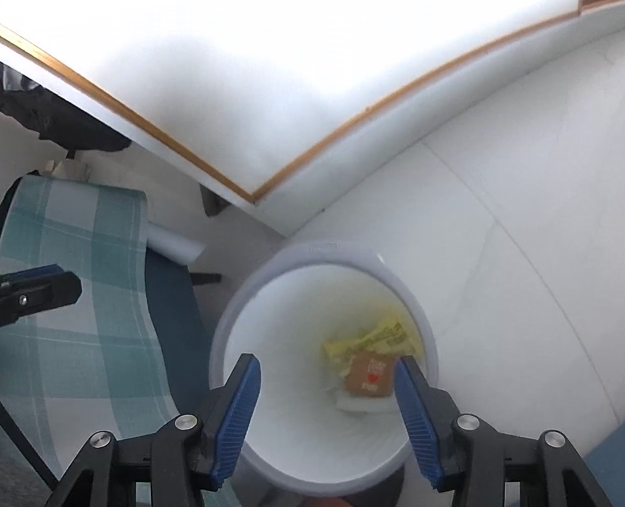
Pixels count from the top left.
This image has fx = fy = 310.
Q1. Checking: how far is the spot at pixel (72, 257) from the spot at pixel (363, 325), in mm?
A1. Approximately 348 mm.

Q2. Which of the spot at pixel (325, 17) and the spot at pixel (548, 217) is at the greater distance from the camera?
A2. My answer is the spot at pixel (548, 217).

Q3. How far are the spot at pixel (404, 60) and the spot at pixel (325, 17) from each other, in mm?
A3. My estimate is 134 mm.

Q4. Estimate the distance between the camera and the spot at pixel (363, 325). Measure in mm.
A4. It's about 345 mm away.

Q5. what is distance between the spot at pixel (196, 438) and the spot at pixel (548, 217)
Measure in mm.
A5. Close to 501 mm.

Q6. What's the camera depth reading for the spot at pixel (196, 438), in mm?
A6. Approximately 70 mm.

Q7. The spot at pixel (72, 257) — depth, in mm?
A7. Close to 268 mm.

